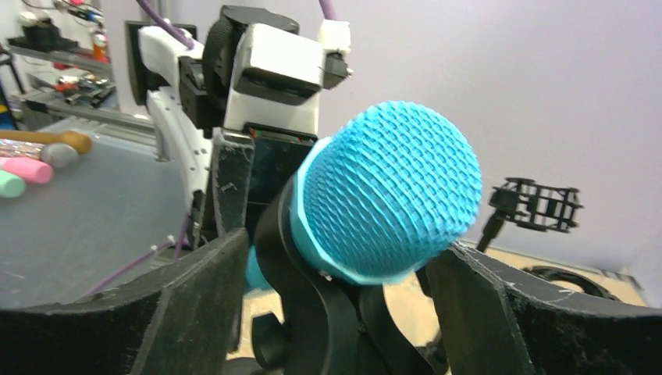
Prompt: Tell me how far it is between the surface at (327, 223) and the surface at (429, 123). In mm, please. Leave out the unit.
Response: 38

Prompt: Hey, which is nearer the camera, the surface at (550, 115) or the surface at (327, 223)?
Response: surface at (327, 223)

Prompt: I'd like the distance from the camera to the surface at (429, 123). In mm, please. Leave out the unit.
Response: 89

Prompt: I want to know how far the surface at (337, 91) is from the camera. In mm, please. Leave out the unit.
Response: 640

